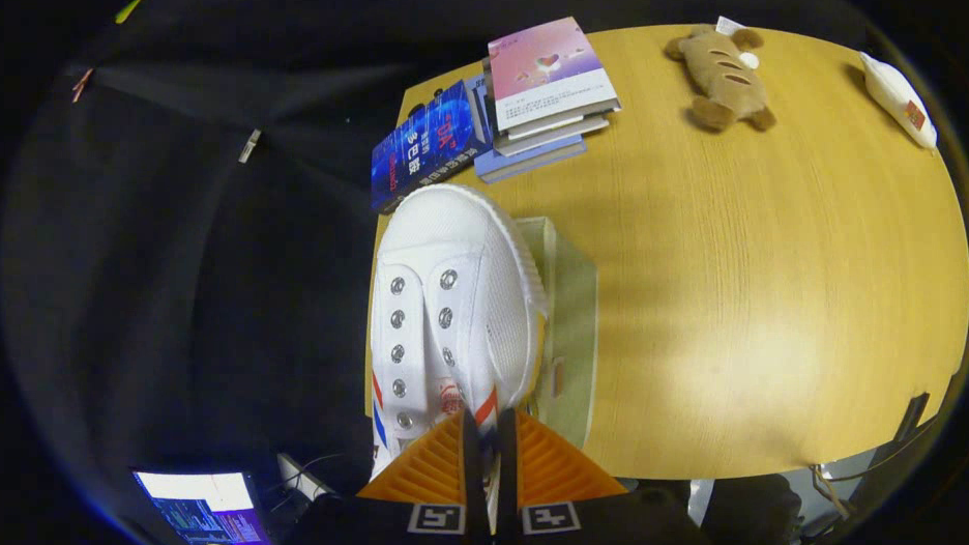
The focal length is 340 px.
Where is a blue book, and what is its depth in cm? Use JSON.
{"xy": [429, 148], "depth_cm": 53.3}
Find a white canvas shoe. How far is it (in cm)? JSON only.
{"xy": [442, 296], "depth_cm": 14.4}
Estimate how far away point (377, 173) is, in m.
0.644
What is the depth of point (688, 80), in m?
0.368
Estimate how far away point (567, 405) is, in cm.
29.5
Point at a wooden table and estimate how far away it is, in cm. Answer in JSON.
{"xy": [755, 288], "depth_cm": 30.5}
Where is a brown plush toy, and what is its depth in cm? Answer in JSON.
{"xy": [722, 79], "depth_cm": 28.4}
